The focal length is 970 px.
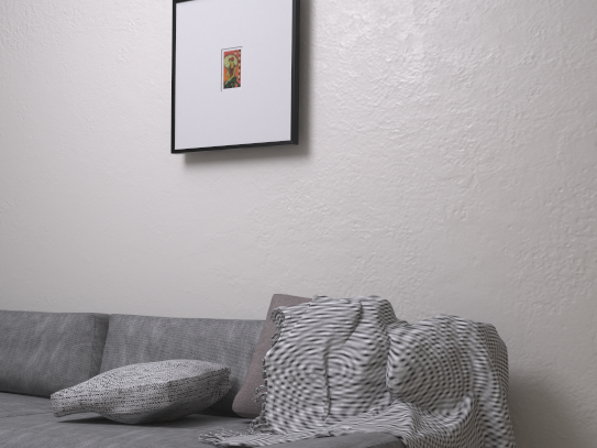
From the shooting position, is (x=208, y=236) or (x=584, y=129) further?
(x=208, y=236)

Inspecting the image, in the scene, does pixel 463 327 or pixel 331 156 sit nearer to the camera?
pixel 463 327

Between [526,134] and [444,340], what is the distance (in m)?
0.71

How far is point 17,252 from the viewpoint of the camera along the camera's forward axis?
14.3 ft

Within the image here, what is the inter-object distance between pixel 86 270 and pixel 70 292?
130 mm

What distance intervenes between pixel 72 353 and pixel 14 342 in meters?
0.32

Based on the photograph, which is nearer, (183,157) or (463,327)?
(463,327)

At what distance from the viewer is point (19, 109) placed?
4.39 metres

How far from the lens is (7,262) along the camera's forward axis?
14.4 feet

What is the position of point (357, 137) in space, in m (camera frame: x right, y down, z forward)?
(0.20, -0.29, 3.32)

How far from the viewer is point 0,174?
4.44 metres

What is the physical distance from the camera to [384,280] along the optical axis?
3.23 metres

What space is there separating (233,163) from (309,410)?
125 cm

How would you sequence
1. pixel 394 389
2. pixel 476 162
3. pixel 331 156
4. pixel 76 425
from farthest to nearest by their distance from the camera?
pixel 331 156 > pixel 476 162 > pixel 76 425 > pixel 394 389

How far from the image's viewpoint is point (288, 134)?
11.2 feet

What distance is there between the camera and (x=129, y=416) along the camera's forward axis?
2774 millimetres

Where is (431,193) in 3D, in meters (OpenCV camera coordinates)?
(0.43, -0.10, 3.14)

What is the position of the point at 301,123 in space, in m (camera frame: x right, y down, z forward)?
(0.01, -0.35, 3.47)

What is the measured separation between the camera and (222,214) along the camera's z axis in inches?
144

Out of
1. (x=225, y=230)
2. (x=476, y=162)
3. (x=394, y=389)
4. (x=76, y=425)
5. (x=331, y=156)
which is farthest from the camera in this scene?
(x=225, y=230)

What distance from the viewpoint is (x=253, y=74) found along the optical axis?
3.52 m

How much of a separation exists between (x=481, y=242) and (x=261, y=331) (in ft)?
2.48

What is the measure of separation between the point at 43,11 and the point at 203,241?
4.42 feet
